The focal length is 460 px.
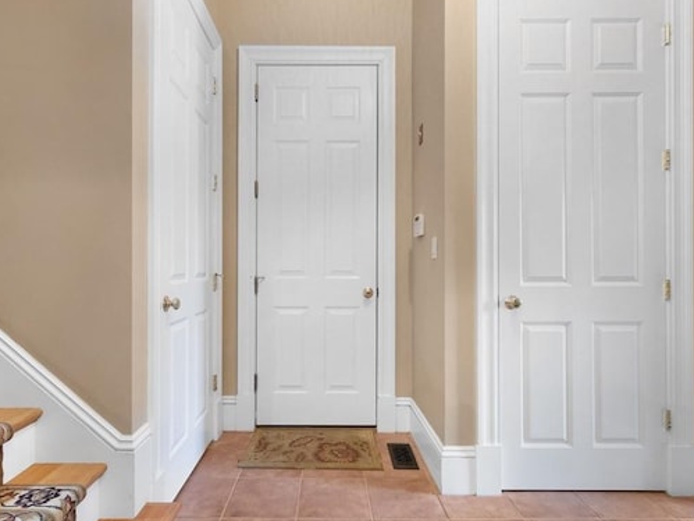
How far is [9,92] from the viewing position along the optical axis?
1.54m

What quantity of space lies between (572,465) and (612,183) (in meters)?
1.32

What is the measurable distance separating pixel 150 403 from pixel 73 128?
1.02 meters

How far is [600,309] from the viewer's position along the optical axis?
7.20 feet

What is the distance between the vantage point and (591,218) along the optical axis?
2.20 m

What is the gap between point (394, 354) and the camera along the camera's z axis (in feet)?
9.70

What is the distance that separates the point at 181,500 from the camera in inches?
78.8

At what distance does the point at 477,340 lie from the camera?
2140 mm

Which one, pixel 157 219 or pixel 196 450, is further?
pixel 196 450

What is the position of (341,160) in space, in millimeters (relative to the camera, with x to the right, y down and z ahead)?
(-39, -634, 2975)

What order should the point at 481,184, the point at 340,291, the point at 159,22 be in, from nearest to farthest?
the point at 159,22, the point at 481,184, the point at 340,291

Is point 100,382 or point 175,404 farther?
point 175,404

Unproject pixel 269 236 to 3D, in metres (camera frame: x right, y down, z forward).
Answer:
(-0.50, -0.15, 2.94)

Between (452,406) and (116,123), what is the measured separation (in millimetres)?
1801

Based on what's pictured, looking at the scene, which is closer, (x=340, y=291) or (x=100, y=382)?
(x=100, y=382)

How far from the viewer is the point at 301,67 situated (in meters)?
2.98

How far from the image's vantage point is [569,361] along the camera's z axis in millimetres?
2185

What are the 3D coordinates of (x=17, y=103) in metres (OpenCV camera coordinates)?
(-1.13, -0.53, 1.54)

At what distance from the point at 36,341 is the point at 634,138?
2.62 metres

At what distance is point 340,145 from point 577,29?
139 centimetres

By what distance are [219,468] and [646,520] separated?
6.32 ft

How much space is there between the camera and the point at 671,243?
221 centimetres

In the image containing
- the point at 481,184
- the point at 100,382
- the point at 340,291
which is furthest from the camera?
the point at 340,291
